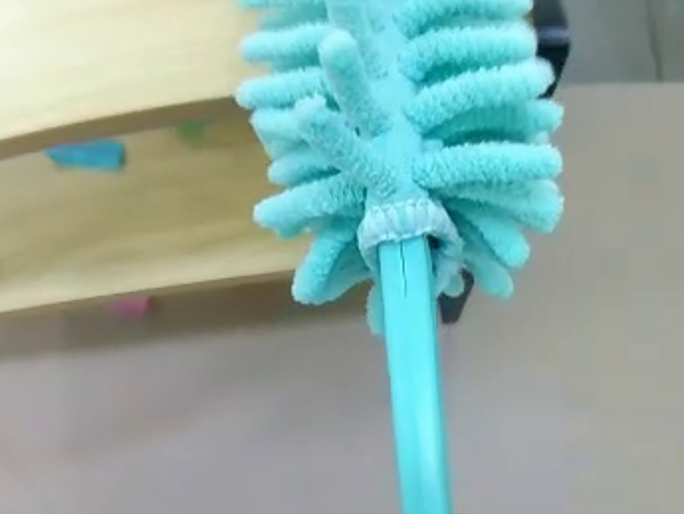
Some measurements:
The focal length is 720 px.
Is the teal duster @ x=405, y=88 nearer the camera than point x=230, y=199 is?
Yes

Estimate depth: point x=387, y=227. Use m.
Approximately 0.131 meters

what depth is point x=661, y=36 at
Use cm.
Approximately 161.4 centimeters

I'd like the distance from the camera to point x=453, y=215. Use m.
Approximately 0.141 meters

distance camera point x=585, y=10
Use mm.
Approximately 1640 millimeters

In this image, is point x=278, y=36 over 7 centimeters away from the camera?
Yes

